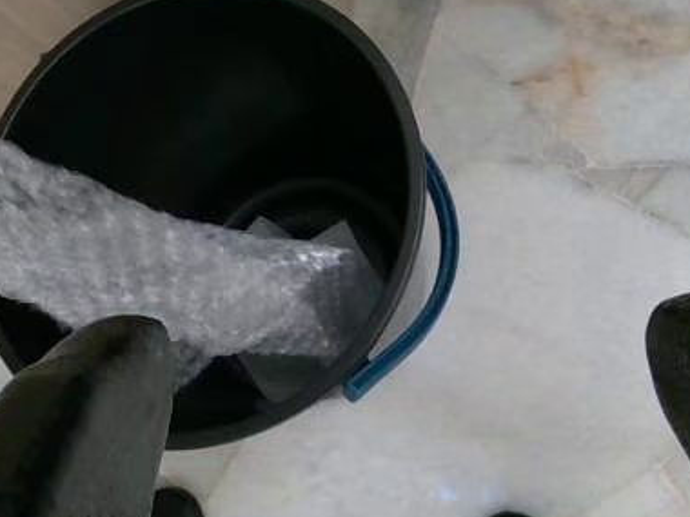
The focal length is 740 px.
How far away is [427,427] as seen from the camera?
64.5 cm

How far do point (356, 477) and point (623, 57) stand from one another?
1.455 ft

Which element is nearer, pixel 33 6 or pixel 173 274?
pixel 173 274

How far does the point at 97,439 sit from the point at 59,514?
0.011m

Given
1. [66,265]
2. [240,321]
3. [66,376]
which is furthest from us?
[240,321]

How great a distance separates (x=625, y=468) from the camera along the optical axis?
0.605m

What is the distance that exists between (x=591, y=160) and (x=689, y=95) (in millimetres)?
99

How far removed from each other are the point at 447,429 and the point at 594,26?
0.384 metres

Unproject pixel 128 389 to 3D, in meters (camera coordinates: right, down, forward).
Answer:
(-0.024, 0.015, 0.082)

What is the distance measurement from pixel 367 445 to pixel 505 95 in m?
0.341

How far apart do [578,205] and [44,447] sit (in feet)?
2.073

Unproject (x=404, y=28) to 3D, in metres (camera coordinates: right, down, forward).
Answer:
(0.056, -0.219, 0.709)

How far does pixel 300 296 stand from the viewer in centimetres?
50.1

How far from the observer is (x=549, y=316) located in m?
0.638

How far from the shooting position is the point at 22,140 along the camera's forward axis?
47.3cm

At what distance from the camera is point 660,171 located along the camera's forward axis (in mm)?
639

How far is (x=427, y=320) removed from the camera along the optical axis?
1.381ft

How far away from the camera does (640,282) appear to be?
628mm

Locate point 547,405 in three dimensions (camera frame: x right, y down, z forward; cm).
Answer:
(17.3, 12.6, 62.6)

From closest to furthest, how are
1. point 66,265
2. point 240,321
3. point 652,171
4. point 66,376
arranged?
1. point 66,376
2. point 66,265
3. point 240,321
4. point 652,171

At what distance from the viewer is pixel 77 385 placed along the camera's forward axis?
2.86 inches

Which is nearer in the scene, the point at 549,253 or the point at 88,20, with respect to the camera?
the point at 88,20

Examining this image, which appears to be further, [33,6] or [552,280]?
[552,280]
